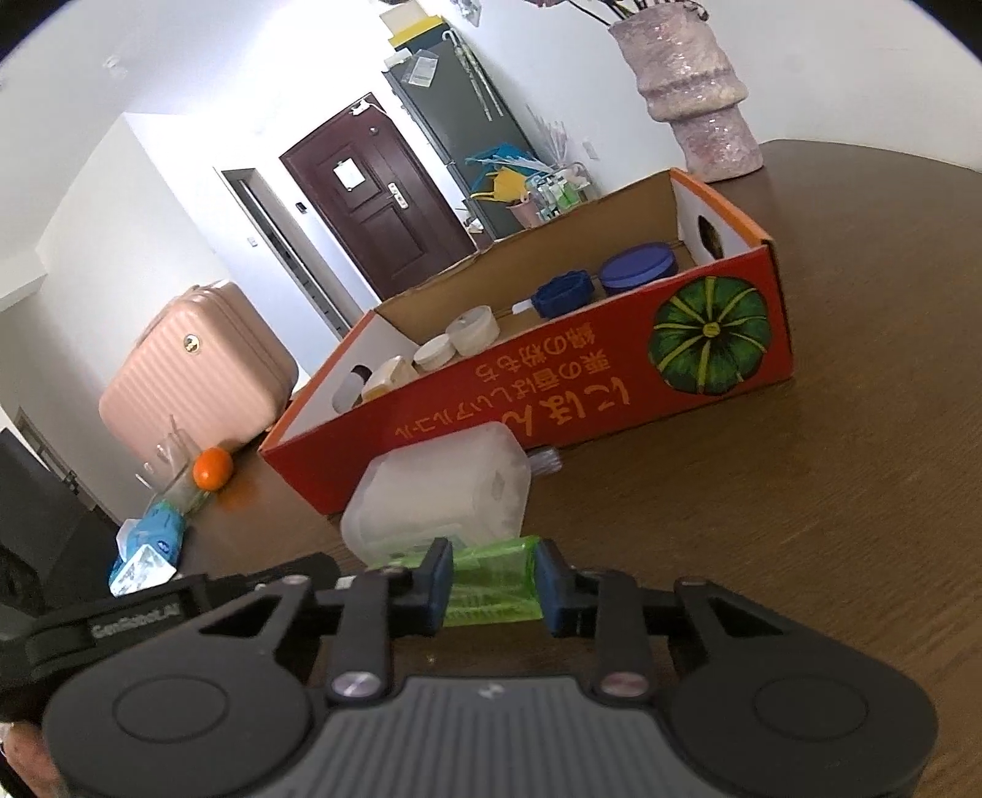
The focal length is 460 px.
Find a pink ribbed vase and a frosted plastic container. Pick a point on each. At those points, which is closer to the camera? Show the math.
Pink ribbed vase: at (690, 84), depth ≈ 37.0 cm
Frosted plastic container: at (458, 486), depth ≈ 20.0 cm
Comparison: 20.0 < 37.0
Closer: frosted plastic container
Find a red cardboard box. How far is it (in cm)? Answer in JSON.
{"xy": [700, 336], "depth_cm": 18.1}
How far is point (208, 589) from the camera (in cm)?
13.1
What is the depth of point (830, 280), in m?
0.219
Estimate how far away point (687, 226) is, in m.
0.310
